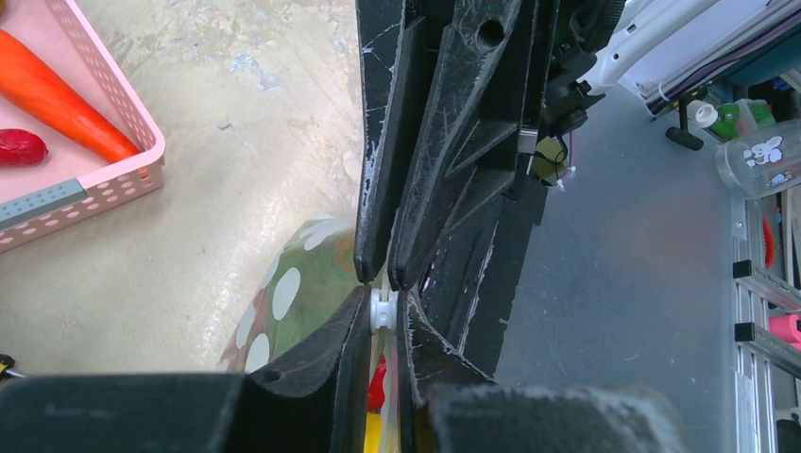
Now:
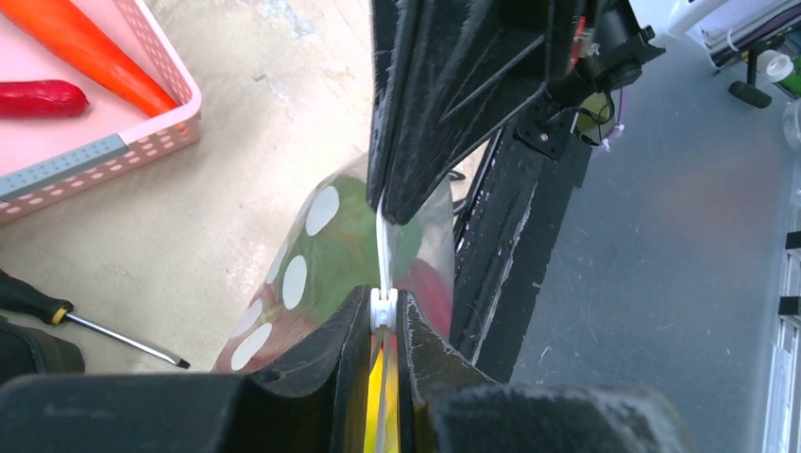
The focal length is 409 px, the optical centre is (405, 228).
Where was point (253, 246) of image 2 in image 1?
[216, 292]
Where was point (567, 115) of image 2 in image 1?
[522, 158]
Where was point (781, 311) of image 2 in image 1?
[737, 338]
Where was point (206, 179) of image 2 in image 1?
[168, 225]
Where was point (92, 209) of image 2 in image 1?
[44, 258]
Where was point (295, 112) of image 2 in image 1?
[260, 159]
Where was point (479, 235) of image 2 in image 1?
[444, 274]
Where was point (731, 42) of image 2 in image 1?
[662, 93]
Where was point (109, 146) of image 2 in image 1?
[66, 191]
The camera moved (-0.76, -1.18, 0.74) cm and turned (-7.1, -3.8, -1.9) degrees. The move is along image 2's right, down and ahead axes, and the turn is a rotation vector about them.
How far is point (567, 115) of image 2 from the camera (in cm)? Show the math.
Match in image 1: (522, 158)
Lens distortion: small
With the camera's turn undone = (522, 158) rotated by (7.1, 3.8, 1.9) degrees = (559, 107)
Parallax in x = 559 − 567 = -8 px, too small to triangulate
Estimated depth ≈ 52.8 cm
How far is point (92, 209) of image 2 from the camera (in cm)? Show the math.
Match in image 1: (44, 258)
Lens distortion: small
With the camera's turn undone = (44, 258) rotated by (7.1, 3.8, 1.9) degrees = (90, 196)
Parallax in y = 196 − 209 = -13 px
Pixels from centre = 196 − 228 = -32 px
Depth = (focal length × move down − pixels from centre × move ahead) ÷ parallax = (409 × (-1.18) − (-32) × 0.74) ÷ (-13) = (-482.62 − (-23.68)) ÷ (-13) = -458.94 ÷ (-13) = 35.3 cm
